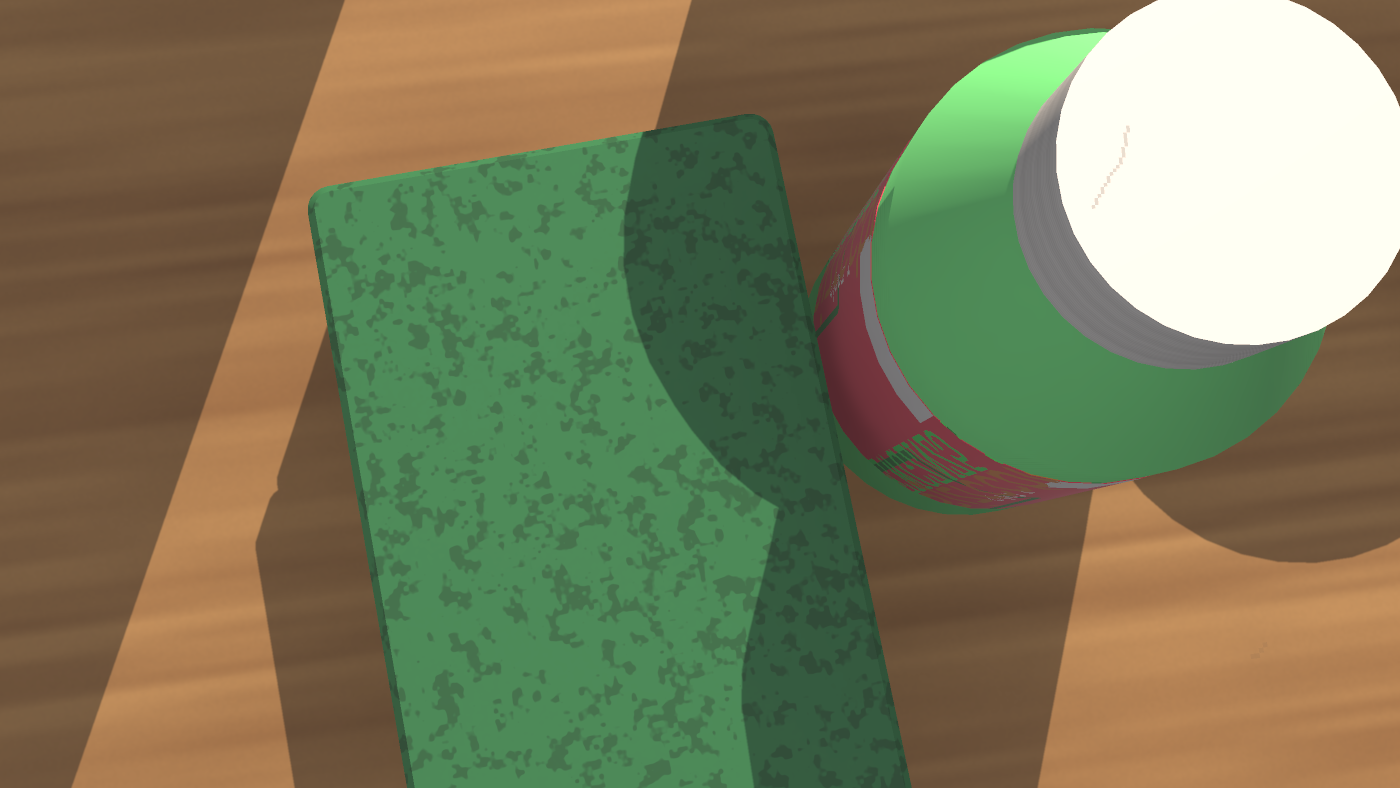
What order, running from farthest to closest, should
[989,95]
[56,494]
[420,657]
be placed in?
1. [56,494]
2. [420,657]
3. [989,95]

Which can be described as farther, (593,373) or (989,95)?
(593,373)

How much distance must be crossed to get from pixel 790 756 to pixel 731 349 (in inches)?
1.92

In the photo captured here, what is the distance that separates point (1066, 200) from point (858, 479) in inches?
3.88

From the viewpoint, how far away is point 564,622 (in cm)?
18.2

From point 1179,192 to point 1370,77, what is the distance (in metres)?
0.02

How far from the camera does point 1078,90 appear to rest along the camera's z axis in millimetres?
126

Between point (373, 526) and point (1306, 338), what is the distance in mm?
104

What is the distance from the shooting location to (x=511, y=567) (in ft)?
0.60

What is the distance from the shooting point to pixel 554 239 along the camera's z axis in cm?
18.8

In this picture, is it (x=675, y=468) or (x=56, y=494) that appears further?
(x=56, y=494)

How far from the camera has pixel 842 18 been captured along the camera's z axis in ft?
0.75

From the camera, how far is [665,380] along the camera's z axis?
0.612 ft

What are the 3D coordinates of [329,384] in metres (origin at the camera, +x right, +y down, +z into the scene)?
(-0.052, -0.001, 0.216)

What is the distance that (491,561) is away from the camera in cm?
18.2

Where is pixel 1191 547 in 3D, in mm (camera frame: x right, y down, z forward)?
(70, 22, 221)

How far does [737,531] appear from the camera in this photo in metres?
0.18

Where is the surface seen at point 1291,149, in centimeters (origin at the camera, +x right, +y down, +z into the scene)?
(4.8, -2.0, 12.7)

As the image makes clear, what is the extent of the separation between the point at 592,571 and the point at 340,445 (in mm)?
51

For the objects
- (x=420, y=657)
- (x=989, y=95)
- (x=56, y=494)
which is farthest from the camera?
(x=56, y=494)

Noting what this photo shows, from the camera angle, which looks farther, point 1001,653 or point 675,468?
point 1001,653

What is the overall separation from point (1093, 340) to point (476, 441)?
0.256ft

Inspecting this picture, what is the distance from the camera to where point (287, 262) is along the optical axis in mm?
218
